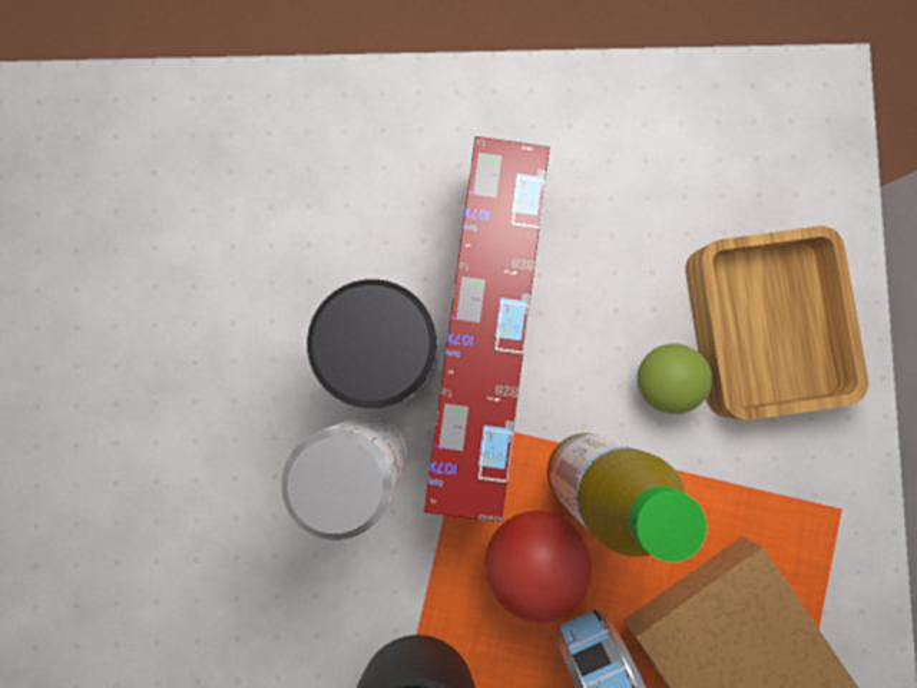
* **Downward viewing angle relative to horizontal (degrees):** 86
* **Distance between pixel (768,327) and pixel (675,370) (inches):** 3.7
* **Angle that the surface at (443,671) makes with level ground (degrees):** 89
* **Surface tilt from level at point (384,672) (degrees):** 89
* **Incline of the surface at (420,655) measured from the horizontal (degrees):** 88
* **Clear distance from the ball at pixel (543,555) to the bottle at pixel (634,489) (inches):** 0.2
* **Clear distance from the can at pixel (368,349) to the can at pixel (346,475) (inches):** 0.4
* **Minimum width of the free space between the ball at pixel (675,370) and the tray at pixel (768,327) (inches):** 0.2
